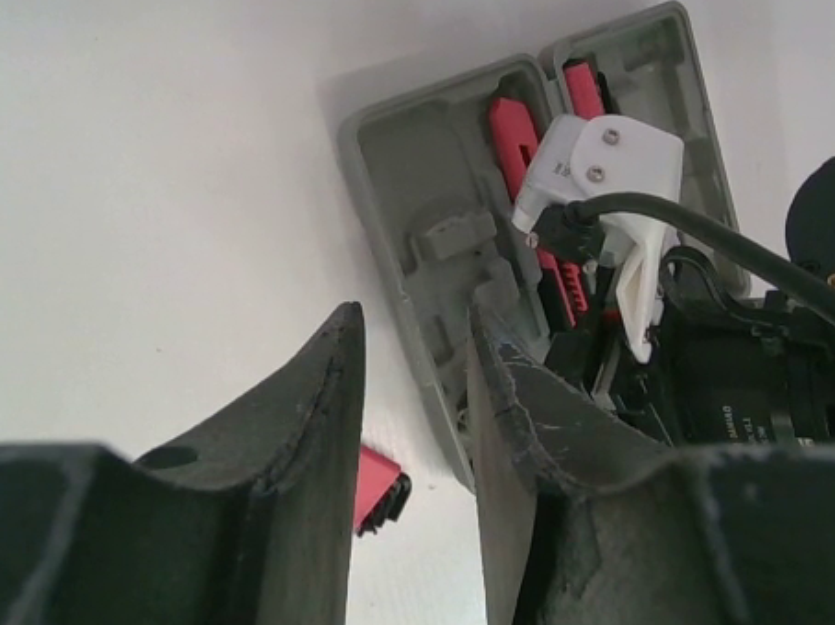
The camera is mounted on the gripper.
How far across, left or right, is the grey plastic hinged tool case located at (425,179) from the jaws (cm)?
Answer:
right: 0.4 cm
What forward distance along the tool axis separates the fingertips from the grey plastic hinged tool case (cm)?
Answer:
around 16.2 cm
